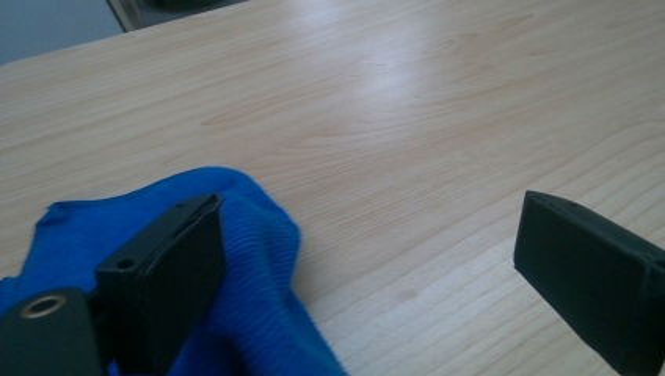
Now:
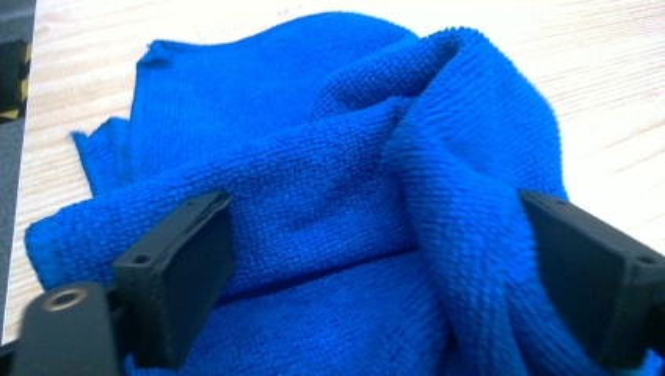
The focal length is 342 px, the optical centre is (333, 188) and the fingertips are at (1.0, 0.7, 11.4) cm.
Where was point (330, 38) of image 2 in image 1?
[192, 189]
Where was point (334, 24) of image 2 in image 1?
[197, 178]
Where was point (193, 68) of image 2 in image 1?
[86, 221]
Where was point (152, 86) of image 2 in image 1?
[47, 243]
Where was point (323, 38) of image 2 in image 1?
[188, 189]
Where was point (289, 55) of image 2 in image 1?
[162, 205]
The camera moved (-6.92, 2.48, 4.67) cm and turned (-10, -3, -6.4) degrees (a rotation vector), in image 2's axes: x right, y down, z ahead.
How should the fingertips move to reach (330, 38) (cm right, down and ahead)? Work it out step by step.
Match in image 1: (192, 189)
Lens distortion: small
Without the rotation = (192, 189) rotated by (10, 3, 6.4) degrees = (214, 115)
Shift in x = 214 - 330 = -116 px
Pixels from centre = 214 - 333 = -119 px
Depth = (focal length · move right - pixels from centre · move ahead) / shift = (342 · (-6.92) - (-119) · 4.67) / (-116) = (-2366.64 - (-555.73)) / (-116) = -1810.91 / (-116) = 15.6 cm
Right of the camera = (x - centre x) · depth / focal length = (330 - 333) · 15.6 / 342 = -0.1 cm
Down from the camera = (y - centre y) · depth / focal length = (38 - 188) · 15.6 / 342 = -6.8 cm
Offset = (right, down, depth) - fingertips = (-0.1, -6.8, 15.6) - (1.0, 0.7, 11.4) = (-1.1, -7.5, 4.2) cm
Between the fingers? no
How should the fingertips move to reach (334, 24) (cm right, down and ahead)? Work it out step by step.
Match in image 1: (197, 178)
Lens distortion: small
Without the rotation = (197, 178) rotated by (10, 3, 6.4) degrees = (220, 104)
Shift in x = 220 - 334 = -114 px
Pixels from centre = 220 - 333 = -113 px
Depth = (focal length · move right - pixels from centre · move ahead) / shift = (342 · (-6.92) - (-113) · 4.67) / (-114) = (-2366.64 - (-527.71)) / (-114) = -1838.93 / (-114) = 16.1 cm
Right of the camera = (x - centre x) · depth / focal length = (334 - 333) · 16.1 / 342 = 0.0 cm
Down from the camera = (y - centre y) · depth / focal length = (24 - 188) · 16.1 / 342 = -7.7 cm
Offset = (right, down, depth) - fingertips = (0.0, -7.7, 16.1) - (1.0, 0.7, 11.4) = (-1.0, -8.4, 4.7) cm
Between the fingers? no
